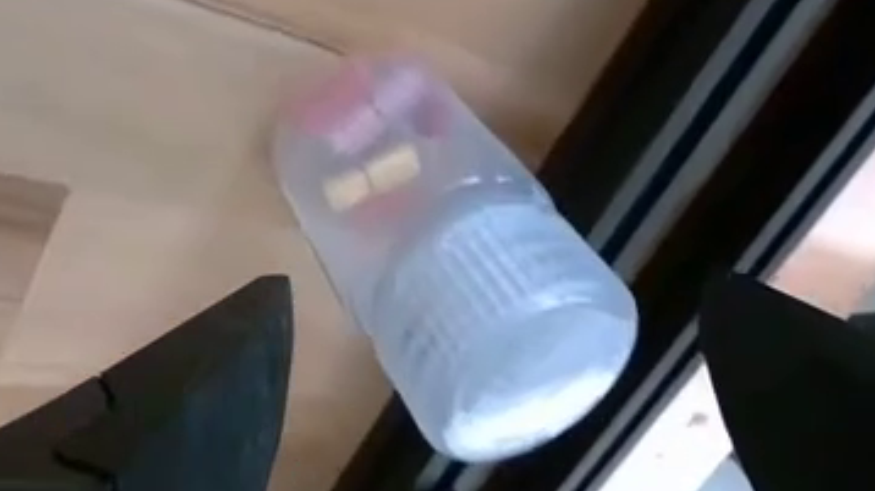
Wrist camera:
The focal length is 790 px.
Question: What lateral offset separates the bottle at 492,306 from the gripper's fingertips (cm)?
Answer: 0.3 to the left

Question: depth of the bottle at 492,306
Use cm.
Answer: 10.1

